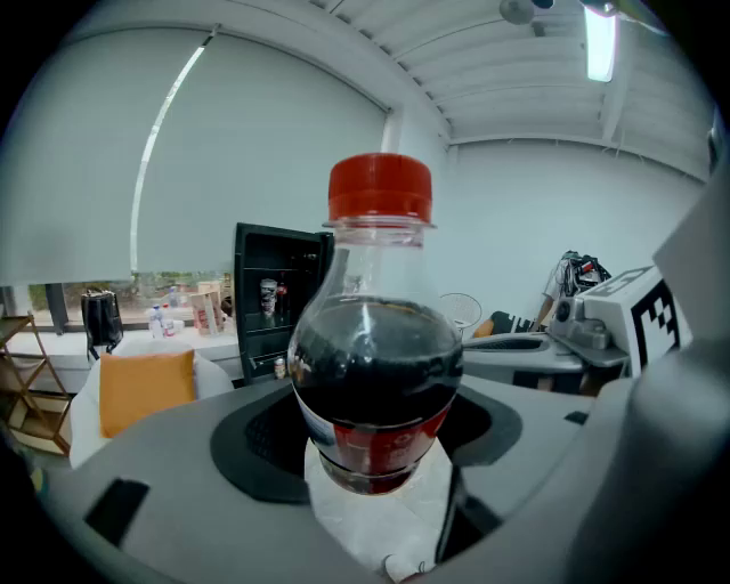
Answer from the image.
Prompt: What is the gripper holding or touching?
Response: a bottle of dark liquid

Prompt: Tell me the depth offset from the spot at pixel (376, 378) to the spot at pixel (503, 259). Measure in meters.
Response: ~1.48 m

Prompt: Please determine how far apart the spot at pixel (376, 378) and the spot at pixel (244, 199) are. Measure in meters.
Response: ~1.29 m

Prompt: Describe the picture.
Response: A red-capped bottle of dark liquid is close to the camera in a bright room with an open black fridge, a white chair with an orange cushion, and large window blinds.

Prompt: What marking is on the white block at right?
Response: It has a black and white square marker pattern.

